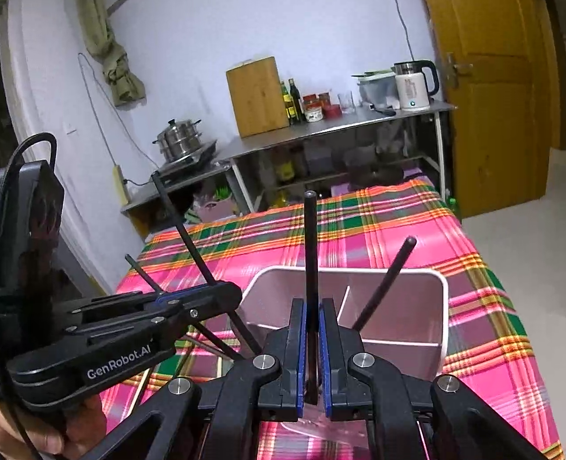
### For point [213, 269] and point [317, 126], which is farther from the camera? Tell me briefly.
Looks like point [317, 126].

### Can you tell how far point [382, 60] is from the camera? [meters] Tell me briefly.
About 1.29 m from the camera.

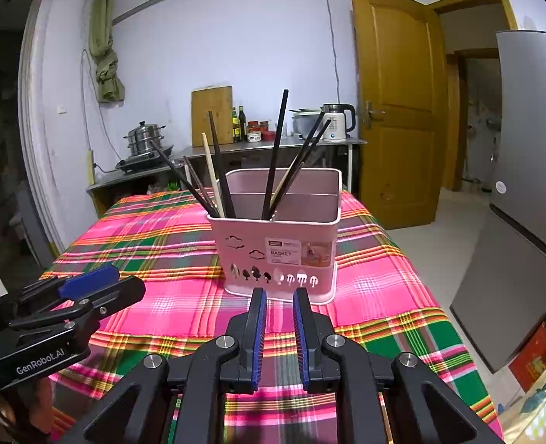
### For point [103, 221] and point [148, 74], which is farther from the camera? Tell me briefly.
Looks like point [148, 74].

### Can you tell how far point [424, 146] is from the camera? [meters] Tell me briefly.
About 1.48 m from the camera.

